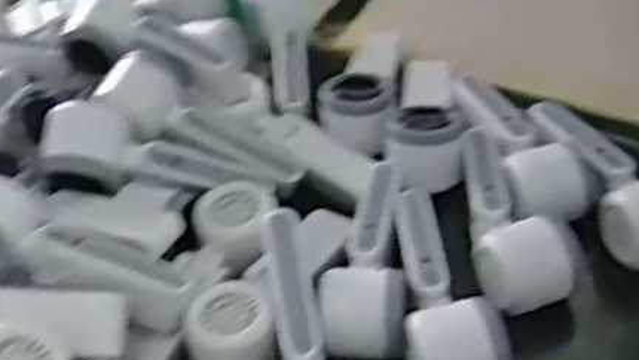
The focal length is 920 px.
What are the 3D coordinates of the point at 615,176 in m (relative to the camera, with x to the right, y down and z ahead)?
(0.210, -0.003, 0.656)

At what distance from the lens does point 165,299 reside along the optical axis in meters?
0.585

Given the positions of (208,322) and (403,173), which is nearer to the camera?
(208,322)

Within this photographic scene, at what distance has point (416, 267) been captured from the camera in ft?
2.009

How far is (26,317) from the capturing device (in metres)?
0.544

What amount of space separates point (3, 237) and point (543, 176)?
1.210ft

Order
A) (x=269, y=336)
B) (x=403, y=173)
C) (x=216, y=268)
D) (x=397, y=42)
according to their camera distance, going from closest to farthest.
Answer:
(x=269, y=336) → (x=216, y=268) → (x=403, y=173) → (x=397, y=42)

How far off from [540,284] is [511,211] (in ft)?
0.179

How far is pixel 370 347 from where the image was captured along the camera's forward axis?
58.9 cm

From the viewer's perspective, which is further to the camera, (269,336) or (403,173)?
(403,173)

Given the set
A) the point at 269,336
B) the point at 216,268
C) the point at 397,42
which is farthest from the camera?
the point at 397,42

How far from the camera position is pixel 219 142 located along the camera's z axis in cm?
69.7

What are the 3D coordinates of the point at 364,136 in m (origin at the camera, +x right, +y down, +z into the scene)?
(0.035, -0.034, 0.715)

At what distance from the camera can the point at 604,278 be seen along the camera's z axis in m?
0.659

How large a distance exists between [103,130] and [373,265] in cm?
21.6

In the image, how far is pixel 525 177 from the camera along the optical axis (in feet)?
2.164

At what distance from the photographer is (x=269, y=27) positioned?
810mm

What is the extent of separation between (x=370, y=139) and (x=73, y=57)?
257mm

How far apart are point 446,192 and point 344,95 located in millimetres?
114

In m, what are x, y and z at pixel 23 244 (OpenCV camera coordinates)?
(-0.189, 0.041, 0.586)

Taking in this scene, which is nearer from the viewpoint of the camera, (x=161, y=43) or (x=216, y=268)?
(x=216, y=268)

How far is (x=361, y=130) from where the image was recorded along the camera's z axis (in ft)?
2.340

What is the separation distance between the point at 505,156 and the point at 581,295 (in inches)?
4.50
